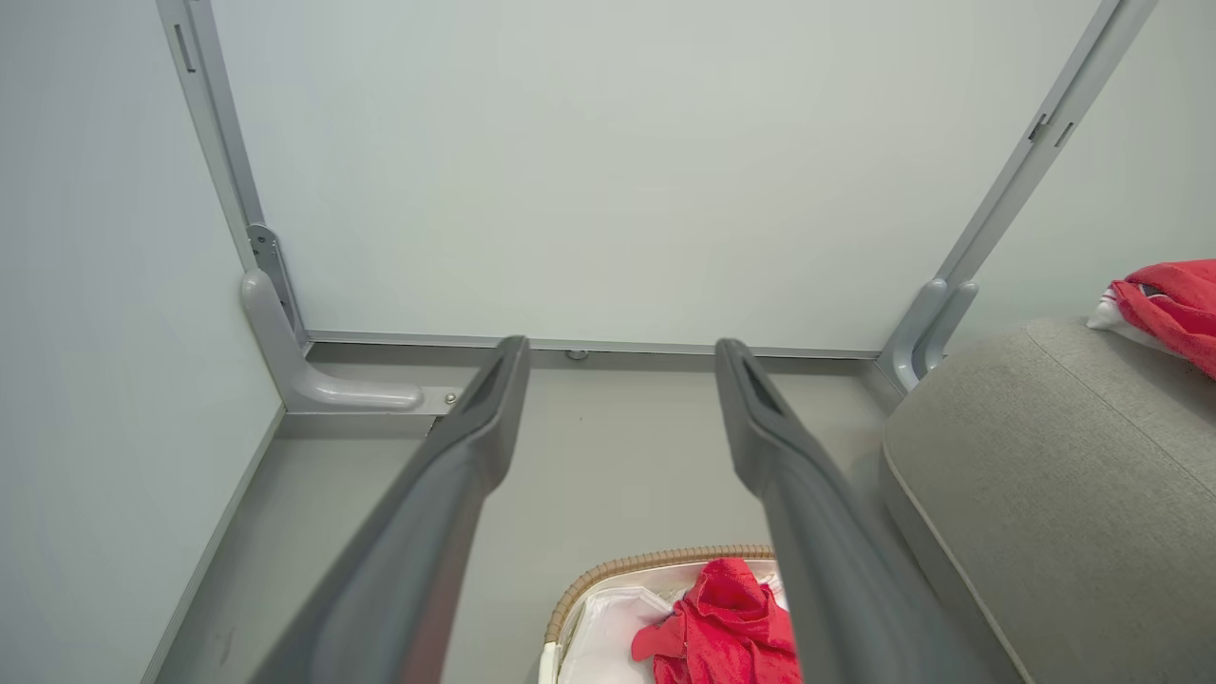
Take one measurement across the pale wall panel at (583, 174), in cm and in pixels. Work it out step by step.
Actual size ≈ 95.1 cm
Opposite edges: (255, 174), (997, 174)
Size in the image = 997 - 255 = 742 px
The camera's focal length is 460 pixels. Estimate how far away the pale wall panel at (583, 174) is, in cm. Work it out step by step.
Distance from the camera = focal length · actual size / size in the image = 460 · 95.1 / 742 = 59.0 cm
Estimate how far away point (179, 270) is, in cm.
34.9
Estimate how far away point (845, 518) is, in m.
0.064
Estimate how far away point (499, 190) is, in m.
0.549
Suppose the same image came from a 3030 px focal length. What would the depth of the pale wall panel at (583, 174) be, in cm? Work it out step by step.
Distance from the camera = focal length · actual size / size in the image = 3030 · 95.1 / 742 = 388.3 cm
